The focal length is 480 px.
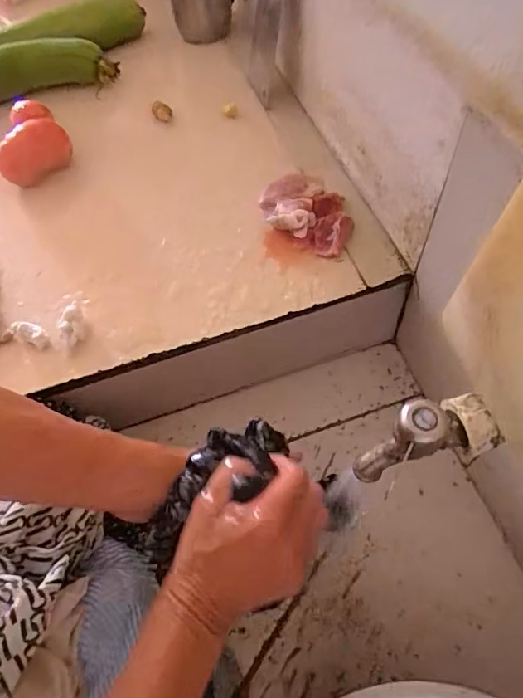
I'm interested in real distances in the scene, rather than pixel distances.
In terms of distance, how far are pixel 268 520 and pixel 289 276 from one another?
0.282m

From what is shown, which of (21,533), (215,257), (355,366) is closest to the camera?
(21,533)

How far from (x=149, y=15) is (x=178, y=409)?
73.7cm

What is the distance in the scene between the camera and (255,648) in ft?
1.571

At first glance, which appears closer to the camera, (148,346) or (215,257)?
(148,346)

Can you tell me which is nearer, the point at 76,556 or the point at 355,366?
the point at 76,556

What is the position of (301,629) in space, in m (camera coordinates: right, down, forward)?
(0.039, 0.273, 0.483)

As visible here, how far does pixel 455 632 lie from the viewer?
0.469m

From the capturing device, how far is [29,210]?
2.314 feet

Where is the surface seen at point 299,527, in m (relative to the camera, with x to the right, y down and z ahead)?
(0.024, 0.113, 0.313)

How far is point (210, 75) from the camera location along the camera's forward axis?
75.7 cm

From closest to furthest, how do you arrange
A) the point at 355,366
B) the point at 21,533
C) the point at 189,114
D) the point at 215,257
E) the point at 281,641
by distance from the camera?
1. the point at 21,533
2. the point at 281,641
3. the point at 215,257
4. the point at 355,366
5. the point at 189,114

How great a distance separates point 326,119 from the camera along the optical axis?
1.988 feet

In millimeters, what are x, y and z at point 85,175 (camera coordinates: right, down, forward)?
(-282, -279, 752)

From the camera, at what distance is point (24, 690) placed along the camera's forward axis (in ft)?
1.085

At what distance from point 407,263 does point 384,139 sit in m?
0.129

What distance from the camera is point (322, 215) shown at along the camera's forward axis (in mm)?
551

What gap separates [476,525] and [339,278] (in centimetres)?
29.1

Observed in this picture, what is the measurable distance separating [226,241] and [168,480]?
0.306 metres

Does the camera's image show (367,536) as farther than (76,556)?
Yes

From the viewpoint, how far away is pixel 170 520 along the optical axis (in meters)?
0.352

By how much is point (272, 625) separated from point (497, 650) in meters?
0.209

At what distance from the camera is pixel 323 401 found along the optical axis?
1.916 feet
